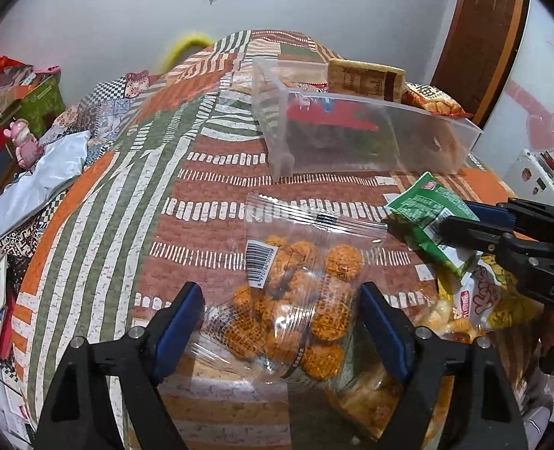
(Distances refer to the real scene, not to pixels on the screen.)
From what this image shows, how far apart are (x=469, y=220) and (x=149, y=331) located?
6.98 inches

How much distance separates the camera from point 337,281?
0.359 ft

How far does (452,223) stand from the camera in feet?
0.383

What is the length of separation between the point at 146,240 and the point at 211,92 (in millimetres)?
248

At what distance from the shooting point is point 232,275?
0.132 m

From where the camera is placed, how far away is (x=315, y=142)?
168 millimetres

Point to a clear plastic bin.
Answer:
[356,150]

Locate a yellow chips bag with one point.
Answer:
[500, 301]

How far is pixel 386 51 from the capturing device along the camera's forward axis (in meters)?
1.364

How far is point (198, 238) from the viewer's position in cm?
14.5

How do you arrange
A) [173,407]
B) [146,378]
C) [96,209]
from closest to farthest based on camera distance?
[146,378]
[173,407]
[96,209]

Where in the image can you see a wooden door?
(481, 48)

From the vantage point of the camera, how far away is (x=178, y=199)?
0.541 feet

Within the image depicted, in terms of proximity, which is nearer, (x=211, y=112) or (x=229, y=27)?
(x=211, y=112)

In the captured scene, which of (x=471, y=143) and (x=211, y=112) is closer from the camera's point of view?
(x=471, y=143)

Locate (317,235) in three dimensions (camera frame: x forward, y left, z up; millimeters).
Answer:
(132, -23, -6)

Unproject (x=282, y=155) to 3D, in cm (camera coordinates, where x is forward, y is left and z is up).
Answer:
(17.2, -0.4, 5.3)

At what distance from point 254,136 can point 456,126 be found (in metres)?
0.222

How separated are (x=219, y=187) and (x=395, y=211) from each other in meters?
0.132

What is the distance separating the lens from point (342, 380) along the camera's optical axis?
0.095 meters
